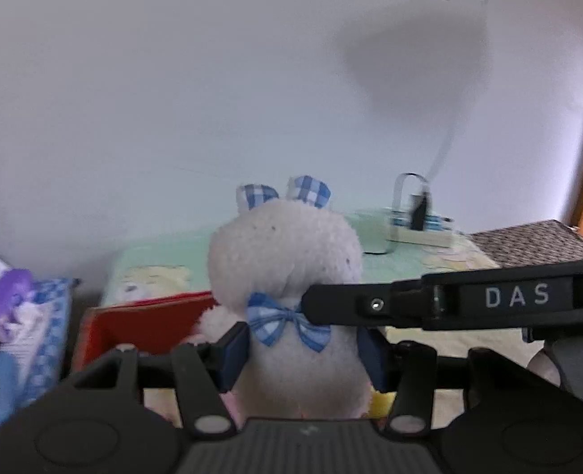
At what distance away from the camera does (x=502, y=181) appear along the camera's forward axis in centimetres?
88.9

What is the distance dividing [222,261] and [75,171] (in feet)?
2.000

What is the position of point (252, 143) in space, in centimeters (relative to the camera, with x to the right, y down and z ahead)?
(-7.9, -18.9, 65.2)

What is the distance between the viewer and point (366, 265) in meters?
0.606

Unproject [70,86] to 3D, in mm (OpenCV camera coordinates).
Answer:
(-427, -289, 486)

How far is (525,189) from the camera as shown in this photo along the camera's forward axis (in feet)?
3.072

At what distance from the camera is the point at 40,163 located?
20.91 inches

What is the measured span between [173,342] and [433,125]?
73.1 centimetres

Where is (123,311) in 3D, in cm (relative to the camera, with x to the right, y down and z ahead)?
(-18.1, 7.8, 31.7)

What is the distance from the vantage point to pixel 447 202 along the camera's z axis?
0.861 m

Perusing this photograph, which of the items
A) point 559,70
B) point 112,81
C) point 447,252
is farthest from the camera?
point 559,70

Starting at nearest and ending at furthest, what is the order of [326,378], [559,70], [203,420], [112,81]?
[203,420] → [326,378] → [112,81] → [559,70]

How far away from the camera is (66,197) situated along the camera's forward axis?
584mm

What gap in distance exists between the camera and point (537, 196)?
0.971m

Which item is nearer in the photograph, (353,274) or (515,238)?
(353,274)

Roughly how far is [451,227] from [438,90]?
1.102 feet

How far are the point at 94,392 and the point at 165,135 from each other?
2.014ft

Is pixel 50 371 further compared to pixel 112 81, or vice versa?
pixel 112 81

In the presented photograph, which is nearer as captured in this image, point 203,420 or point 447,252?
point 203,420

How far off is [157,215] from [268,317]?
606 millimetres

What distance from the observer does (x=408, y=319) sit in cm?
10.1

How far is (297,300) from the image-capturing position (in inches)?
5.40

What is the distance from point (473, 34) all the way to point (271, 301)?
0.866m
